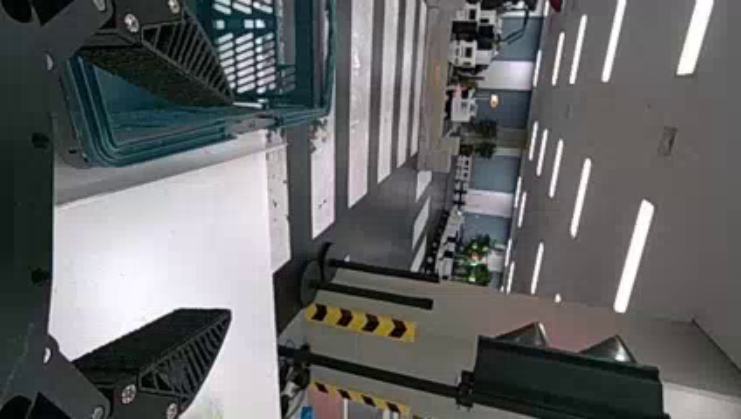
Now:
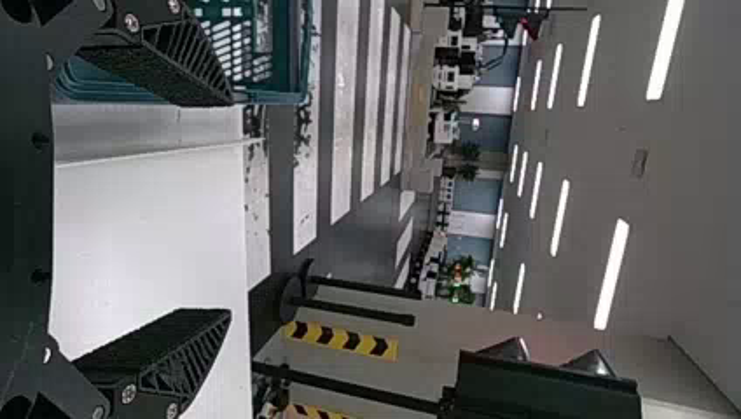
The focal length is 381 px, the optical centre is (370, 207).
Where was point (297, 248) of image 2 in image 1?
[316, 233]
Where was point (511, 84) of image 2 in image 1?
[531, 58]
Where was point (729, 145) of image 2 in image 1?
out of view
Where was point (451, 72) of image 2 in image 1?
[469, 47]
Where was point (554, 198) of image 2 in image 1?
[575, 177]
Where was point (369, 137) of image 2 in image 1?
[386, 119]
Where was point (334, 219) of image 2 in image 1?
[352, 202]
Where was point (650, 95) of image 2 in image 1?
[682, 69]
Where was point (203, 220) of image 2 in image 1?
[230, 229]
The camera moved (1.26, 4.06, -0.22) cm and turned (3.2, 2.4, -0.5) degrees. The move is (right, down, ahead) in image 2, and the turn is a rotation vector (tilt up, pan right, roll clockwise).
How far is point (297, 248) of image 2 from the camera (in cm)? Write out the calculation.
Match in image 1: (316, 233)
Lens distortion: small
Corrected for the turn = (316, 233) rotated by (-3.2, -2.4, 0.5) degrees = (299, 254)
Parallax in y = 254 − 248 = 6 px, too small to triangulate
Depth ≈ 271.6 cm
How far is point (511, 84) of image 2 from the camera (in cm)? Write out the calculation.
Match in image 1: (531, 58)
Lens distortion: small
Corrected for the turn = (531, 58) rotated by (-3.2, -2.4, 0.5) degrees = (511, 86)
Parallax in y = 86 − 84 = 2 px, too small to triangulate
Depth ≈ 1308.5 cm
